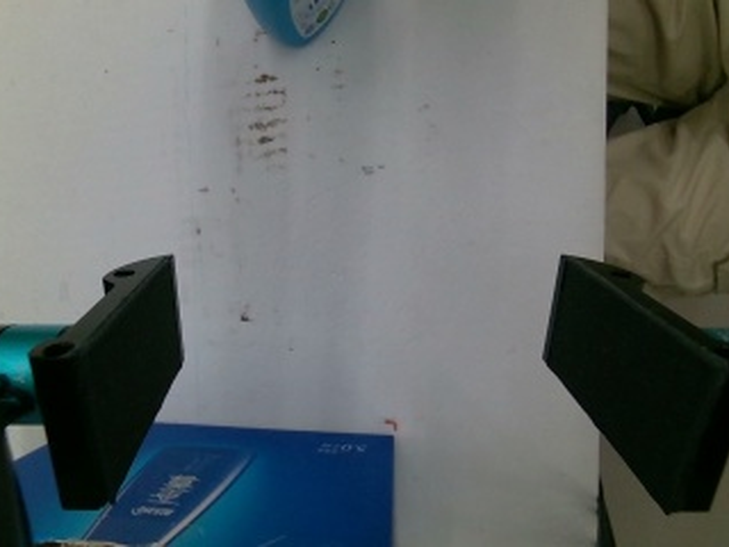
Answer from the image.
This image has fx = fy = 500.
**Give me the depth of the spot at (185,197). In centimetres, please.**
37.0

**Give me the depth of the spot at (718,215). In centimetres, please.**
44.7

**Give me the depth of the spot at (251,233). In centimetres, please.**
36.8

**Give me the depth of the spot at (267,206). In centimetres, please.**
36.6

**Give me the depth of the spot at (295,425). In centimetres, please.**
37.5

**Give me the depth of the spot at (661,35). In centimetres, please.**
46.8

